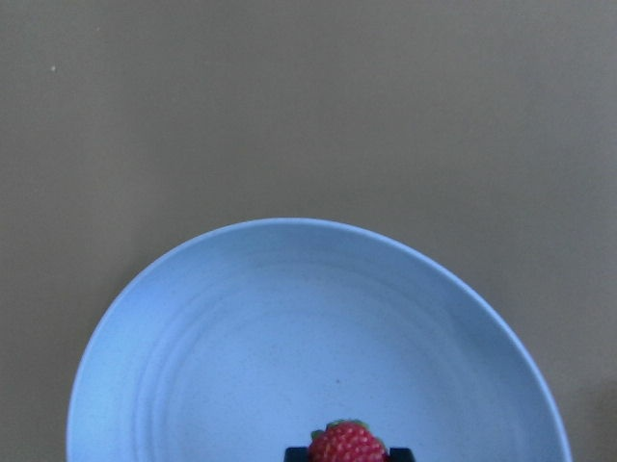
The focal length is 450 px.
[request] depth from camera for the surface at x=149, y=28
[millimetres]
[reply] 235mm
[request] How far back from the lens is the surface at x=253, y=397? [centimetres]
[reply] 22.1cm
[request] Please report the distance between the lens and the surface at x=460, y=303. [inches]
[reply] 7.5in
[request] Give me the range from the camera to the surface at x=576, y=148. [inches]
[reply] 7.6in
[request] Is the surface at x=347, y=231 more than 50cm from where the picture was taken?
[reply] No
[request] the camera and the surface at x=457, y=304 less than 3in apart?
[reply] No
